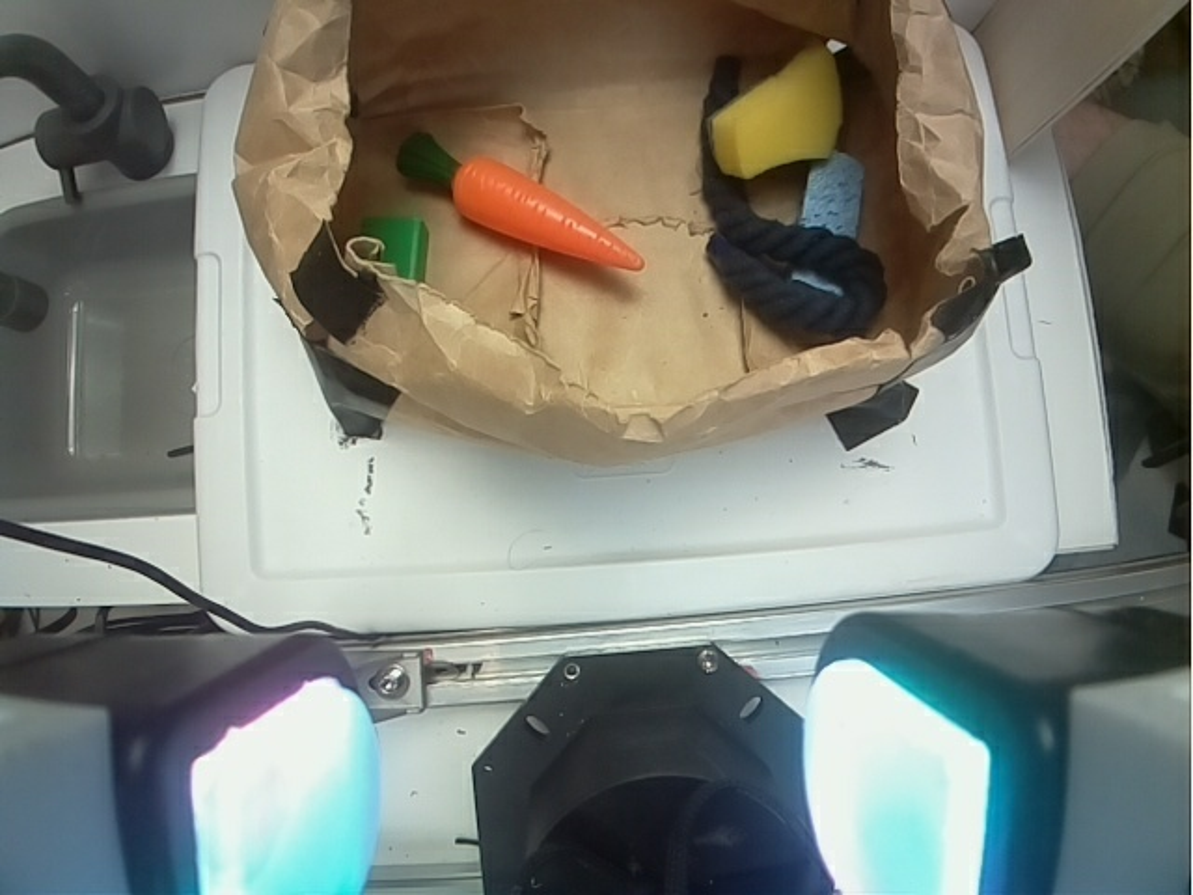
Q: How wide is the carrot from the gripper's point of view? I need it in metres. A rough figure will do. Return JSON.
A: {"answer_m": 0.03}
Q: which one closer to camera, the crumpled brown paper bag or the carrot? Return JSON.
A: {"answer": "crumpled brown paper bag"}
Q: Depth to the white tabletop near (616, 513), please. I need it in metres. A rough figure will do. Return JSON.
A: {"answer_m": 0.29}
Q: how far away is the sink basin from the camera in this shot
I need it in metres. A rough figure will do. Return JSON.
A: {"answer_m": 0.33}
